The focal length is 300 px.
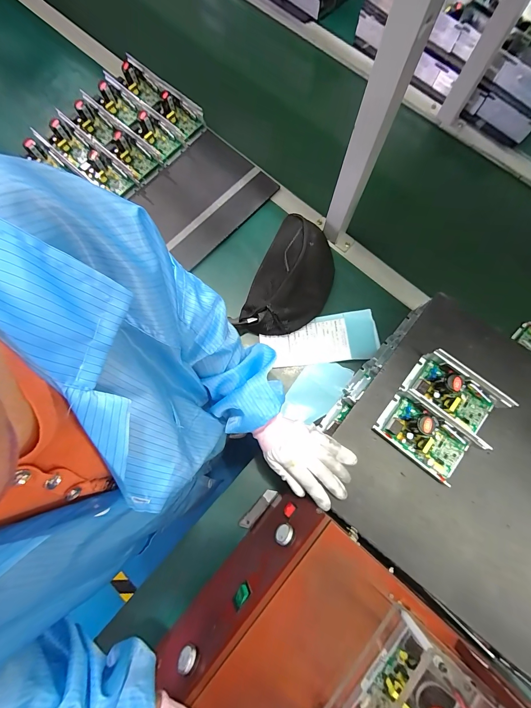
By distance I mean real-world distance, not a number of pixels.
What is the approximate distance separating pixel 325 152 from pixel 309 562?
990 millimetres

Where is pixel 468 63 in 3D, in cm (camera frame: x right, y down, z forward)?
(48.1, -69.0, 70.2)

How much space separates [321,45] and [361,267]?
2.325ft

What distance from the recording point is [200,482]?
598 mm

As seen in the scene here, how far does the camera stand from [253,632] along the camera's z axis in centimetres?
37.6

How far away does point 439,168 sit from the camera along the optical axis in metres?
0.832

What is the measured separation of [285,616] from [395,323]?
53.4 cm

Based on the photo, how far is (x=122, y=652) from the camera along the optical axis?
1.175 feet

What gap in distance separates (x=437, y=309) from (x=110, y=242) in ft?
1.623

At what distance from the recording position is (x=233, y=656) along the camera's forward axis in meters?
0.372

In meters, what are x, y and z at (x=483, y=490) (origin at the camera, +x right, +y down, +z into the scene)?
(0.323, 0.202, 0.438)

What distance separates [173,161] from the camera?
28.55 inches

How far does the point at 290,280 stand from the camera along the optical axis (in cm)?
57.3

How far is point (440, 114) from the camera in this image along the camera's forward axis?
78.4 cm

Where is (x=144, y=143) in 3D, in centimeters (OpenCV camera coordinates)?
(-28.2, -48.9, 68.7)

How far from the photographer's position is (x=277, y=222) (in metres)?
0.701

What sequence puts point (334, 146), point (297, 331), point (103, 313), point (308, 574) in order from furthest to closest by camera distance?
point (334, 146) → point (297, 331) → point (308, 574) → point (103, 313)

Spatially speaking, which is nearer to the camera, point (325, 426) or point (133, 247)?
point (133, 247)

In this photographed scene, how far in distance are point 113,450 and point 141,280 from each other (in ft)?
0.424

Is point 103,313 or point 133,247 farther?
point 133,247

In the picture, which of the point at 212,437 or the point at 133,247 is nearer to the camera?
the point at 133,247

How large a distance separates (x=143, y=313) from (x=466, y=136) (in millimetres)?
969

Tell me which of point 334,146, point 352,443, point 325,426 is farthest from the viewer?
point 334,146
